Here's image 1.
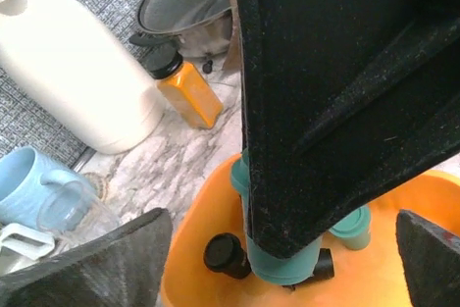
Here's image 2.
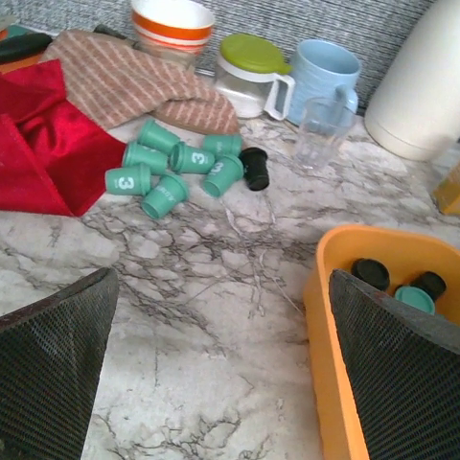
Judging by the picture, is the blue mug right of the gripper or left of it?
right
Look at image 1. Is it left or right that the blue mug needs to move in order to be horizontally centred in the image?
right
